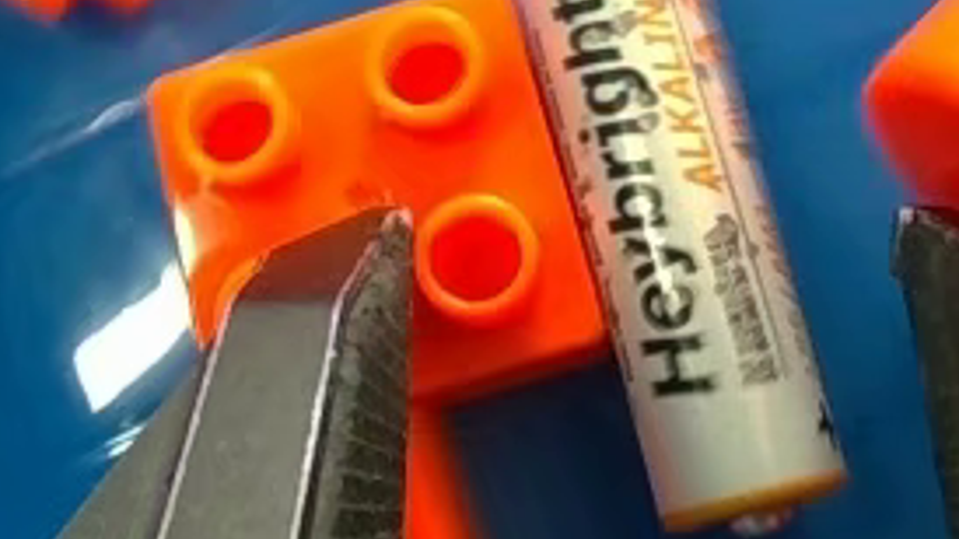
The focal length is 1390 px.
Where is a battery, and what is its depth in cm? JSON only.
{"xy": [677, 218], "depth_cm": 10.7}
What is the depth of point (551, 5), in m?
0.12
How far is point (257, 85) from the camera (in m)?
0.12
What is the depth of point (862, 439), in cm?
11.1
